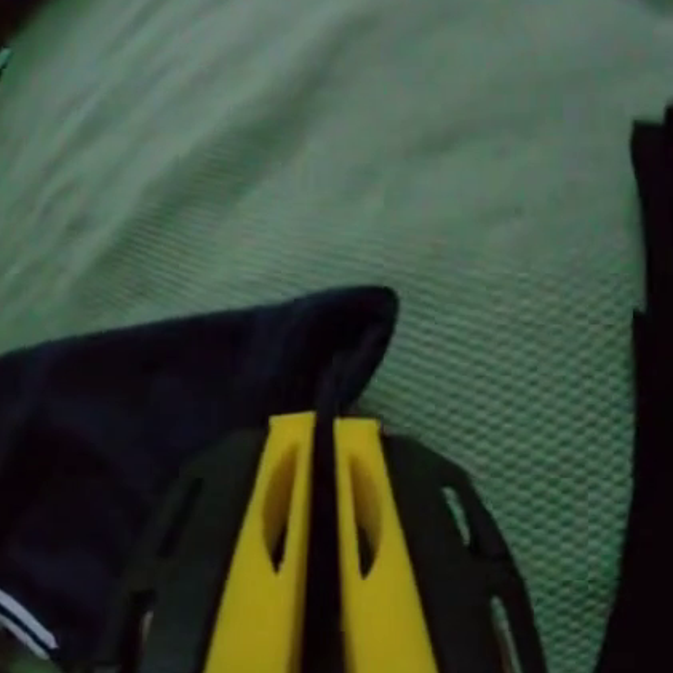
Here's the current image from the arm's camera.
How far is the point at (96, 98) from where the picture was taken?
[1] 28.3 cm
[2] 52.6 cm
[2]
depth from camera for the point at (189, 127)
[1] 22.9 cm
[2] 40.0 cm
[2]
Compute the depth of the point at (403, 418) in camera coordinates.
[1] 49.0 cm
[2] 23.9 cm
[2]
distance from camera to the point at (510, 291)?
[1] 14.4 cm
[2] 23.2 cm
[2]
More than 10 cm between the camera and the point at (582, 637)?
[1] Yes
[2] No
[1]
